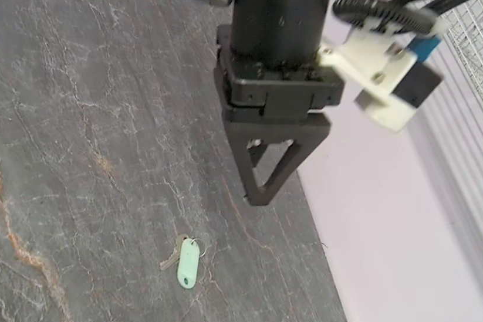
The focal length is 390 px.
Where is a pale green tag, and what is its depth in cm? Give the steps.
Position in the image: (188, 253)
Edges: (184, 287), (192, 239)
Size in pixels = √((192 - 184)² + (287 - 239)²) = 49 px
Actual size ≈ 4.8 cm
Depth = focal length × actual size / size in pixels = 390 × 4.8 / 49 = 38.2 cm
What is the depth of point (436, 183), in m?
0.52
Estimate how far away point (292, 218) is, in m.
0.57
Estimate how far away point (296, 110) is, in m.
0.22
